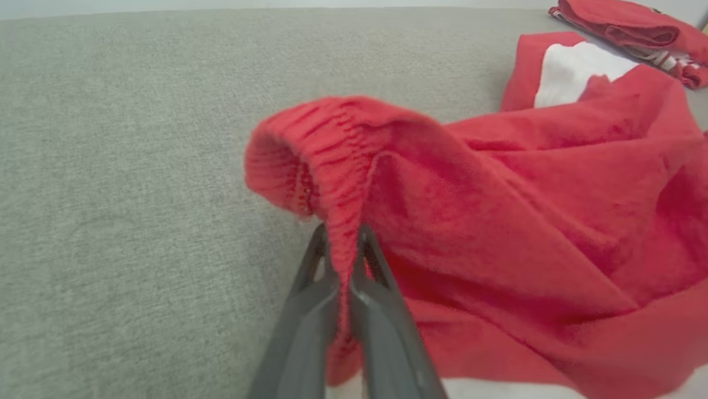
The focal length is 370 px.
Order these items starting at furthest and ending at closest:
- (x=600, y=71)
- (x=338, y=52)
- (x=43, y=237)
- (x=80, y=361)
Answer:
(x=338, y=52) → (x=600, y=71) → (x=43, y=237) → (x=80, y=361)

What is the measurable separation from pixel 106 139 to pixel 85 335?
3.78 inches

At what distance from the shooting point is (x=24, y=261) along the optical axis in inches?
4.63

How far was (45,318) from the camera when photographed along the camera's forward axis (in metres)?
0.107

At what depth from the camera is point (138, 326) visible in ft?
0.370

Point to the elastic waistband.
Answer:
[328,142]

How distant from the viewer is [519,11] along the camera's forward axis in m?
0.474

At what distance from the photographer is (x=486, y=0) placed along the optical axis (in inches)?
27.28

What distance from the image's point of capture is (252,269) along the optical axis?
0.135 meters

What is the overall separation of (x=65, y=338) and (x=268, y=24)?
0.265 metres

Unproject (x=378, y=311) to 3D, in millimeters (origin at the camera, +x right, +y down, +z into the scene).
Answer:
(5, 23, 74)

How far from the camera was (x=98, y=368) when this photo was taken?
10.2 centimetres

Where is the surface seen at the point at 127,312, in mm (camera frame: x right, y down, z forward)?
(-75, 37, 114)

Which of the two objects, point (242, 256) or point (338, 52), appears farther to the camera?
point (338, 52)

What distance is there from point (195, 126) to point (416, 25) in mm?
251

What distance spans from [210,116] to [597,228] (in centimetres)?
18.2

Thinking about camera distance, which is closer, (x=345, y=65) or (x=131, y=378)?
(x=131, y=378)

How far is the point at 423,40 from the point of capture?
0.322 meters
